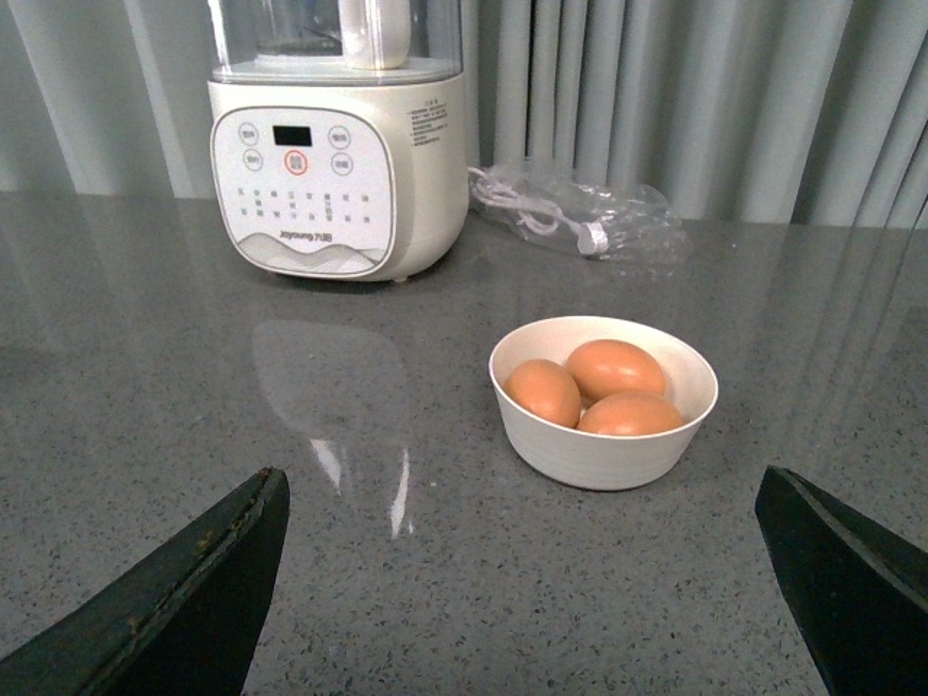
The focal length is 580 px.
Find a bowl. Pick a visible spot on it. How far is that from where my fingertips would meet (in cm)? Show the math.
Where the fingertips would meet: pixel (510, 485), depth ≈ 10.0 cm
Bowl: pixel (585, 460), depth ≈ 27.2 cm
Ahead = object depth - fingertip depth = 27.2 - 10.0 = 17.2 cm
Right of the fingertips ≈ 4.9 cm
Down from the fingertips ≈ 2.7 cm
Total distance = sqrt(ahead^2 + right^2 + down^2) = sqrt(17.2^2 + 4.9^2 + 2.7^2) = 18.1 cm
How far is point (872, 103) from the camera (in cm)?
60.5
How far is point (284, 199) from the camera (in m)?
0.445
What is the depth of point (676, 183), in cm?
68.7
